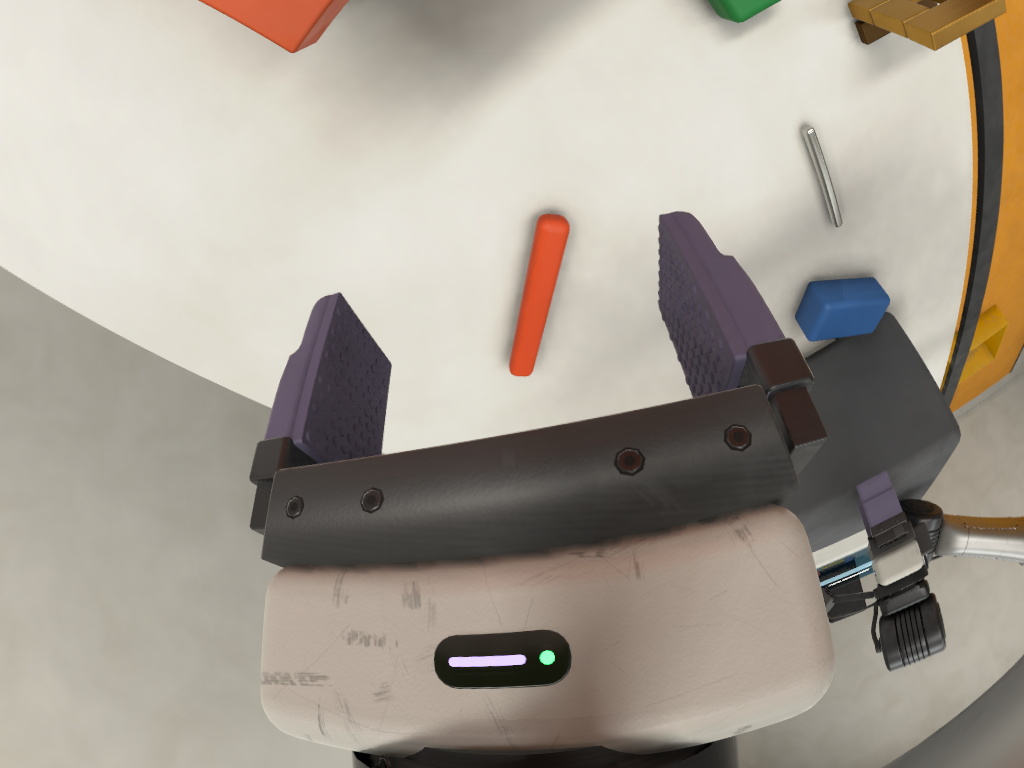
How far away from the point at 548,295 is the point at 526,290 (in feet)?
0.073

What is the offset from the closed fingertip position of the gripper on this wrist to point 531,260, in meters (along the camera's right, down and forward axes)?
(0.020, -0.088, 0.259)

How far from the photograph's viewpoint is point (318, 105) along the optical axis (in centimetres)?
26.1

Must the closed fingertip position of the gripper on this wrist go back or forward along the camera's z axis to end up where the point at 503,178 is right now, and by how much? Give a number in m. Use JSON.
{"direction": "forward", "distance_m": 0.206}

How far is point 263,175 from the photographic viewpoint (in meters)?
0.300

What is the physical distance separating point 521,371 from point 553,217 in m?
0.204

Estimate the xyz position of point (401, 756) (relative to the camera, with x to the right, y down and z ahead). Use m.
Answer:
(-0.016, 0.056, 0.045)

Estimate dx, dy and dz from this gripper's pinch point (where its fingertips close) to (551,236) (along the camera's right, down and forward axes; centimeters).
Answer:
(3.6, -10.2, 22.9)

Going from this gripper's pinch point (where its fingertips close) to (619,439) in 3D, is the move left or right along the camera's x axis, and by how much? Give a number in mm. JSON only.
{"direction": "right", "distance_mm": 18}

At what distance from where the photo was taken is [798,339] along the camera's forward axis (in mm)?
527

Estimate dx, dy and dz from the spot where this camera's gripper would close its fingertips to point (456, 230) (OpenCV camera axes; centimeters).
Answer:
(-4.9, -11.4, 24.5)

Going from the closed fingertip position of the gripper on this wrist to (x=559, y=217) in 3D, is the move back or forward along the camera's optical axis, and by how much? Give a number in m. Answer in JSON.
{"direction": "forward", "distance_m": 0.227}

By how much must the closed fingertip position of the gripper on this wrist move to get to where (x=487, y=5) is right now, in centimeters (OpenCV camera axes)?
(-1.5, -23.6, 8.6)

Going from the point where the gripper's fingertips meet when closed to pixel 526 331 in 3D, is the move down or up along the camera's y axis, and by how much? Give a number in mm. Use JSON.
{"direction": "up", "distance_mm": 29}

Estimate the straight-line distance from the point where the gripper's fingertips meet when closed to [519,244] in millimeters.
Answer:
284

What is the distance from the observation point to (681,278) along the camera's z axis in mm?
100

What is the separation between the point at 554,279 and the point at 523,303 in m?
0.045

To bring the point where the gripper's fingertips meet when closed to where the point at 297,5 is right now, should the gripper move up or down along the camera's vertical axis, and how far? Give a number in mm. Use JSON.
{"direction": "up", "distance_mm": 115}

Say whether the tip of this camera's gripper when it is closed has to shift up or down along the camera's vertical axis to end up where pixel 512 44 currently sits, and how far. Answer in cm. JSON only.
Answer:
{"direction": "up", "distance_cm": 21.8}

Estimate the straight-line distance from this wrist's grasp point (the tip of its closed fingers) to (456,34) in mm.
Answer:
247
